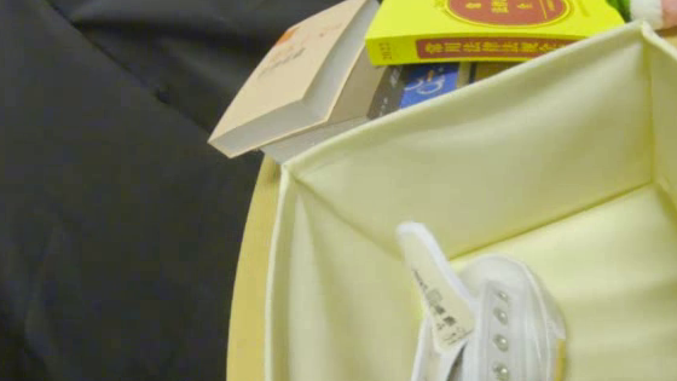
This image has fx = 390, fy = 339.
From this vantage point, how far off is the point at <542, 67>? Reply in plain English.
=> The point at <542, 67> sits about 14.6cm away.
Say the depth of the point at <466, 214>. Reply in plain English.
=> About 22.9cm from the camera.
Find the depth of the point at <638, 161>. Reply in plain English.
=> It's 18.1cm away.
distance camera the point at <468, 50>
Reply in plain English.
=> It's about 34.1cm away.
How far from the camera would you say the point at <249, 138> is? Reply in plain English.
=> Depth: 41.9cm.
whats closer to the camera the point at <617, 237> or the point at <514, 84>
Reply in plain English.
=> The point at <514, 84>.
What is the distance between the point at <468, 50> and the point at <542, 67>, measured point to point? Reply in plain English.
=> Around 21.9cm.
